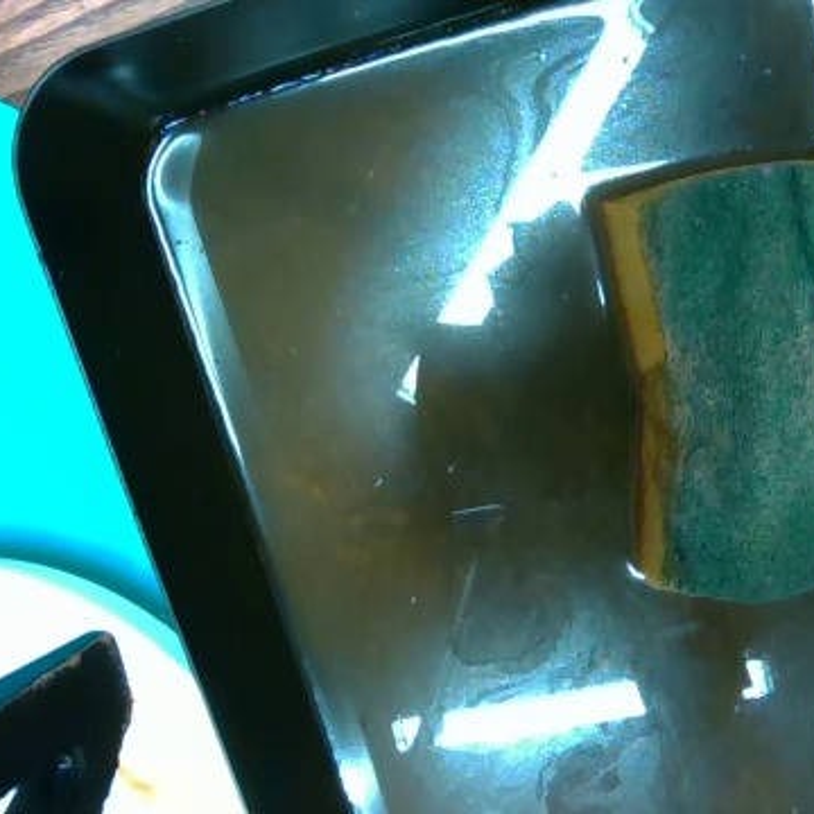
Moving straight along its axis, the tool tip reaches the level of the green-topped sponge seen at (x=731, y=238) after 3.1 in.
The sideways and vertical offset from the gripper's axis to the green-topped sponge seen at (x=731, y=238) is 2.1 in right and 1.6 in up.
